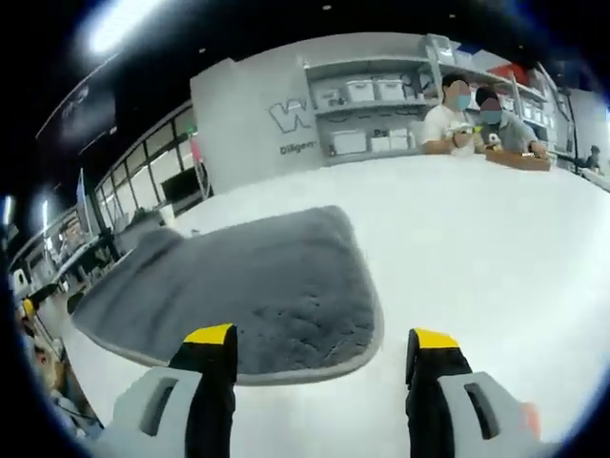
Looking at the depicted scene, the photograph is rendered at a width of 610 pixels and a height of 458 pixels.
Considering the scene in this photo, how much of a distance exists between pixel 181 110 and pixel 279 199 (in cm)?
365.9

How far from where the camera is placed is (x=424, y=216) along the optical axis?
0.284m

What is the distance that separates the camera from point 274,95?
221.3 cm

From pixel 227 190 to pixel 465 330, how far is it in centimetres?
305.7

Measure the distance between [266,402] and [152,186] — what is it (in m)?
4.810

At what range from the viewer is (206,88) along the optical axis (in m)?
2.022

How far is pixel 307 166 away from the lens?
8.702 feet

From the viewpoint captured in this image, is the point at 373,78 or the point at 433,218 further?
the point at 373,78

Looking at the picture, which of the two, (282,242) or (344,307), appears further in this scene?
(282,242)

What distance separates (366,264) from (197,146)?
302.1 centimetres

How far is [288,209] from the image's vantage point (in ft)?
1.552

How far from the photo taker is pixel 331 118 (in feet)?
7.635

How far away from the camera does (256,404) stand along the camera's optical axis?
95 millimetres

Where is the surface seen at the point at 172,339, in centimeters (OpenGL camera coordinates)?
(-14.4, -10.3, -14.9)

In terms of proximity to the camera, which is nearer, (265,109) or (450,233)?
(450,233)

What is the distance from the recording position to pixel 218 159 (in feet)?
8.272

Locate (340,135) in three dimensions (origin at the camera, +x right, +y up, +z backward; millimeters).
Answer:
(304, 1177, -2093)

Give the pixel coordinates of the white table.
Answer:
[495,267]
